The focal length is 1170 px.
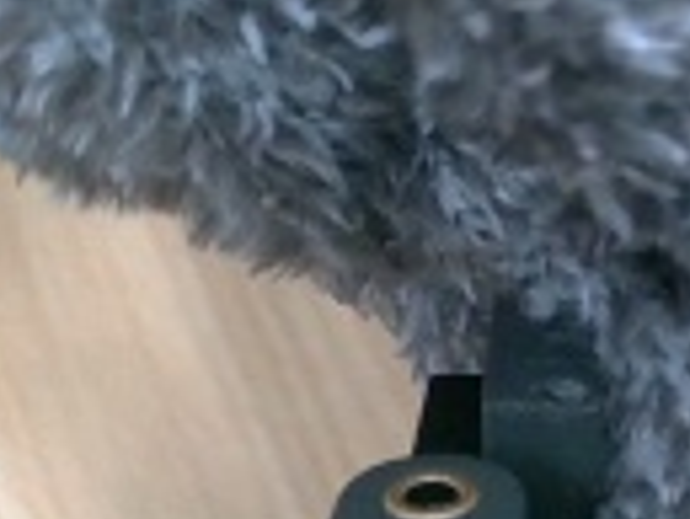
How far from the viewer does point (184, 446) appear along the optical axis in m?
0.184

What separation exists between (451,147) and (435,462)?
0.025 m

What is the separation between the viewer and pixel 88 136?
100 millimetres

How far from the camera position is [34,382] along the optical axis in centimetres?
19.7

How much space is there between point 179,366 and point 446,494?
12.3 cm

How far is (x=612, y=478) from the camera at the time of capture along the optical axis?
0.075 meters

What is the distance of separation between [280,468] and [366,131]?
9.7 centimetres

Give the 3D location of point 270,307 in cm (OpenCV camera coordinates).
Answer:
(-1.1, 0.8, 19.5)

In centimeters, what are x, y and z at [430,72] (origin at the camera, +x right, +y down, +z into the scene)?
(0.6, -1.3, 8.3)

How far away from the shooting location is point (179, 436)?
0.608 feet

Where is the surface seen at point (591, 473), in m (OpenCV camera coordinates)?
(0.016, 0.014, 0.075)

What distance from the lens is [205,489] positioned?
7.06 inches

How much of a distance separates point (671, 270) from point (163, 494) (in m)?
0.118

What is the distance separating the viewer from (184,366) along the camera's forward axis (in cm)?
19.3

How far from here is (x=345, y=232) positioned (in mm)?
97

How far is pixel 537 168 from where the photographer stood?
3.24 inches
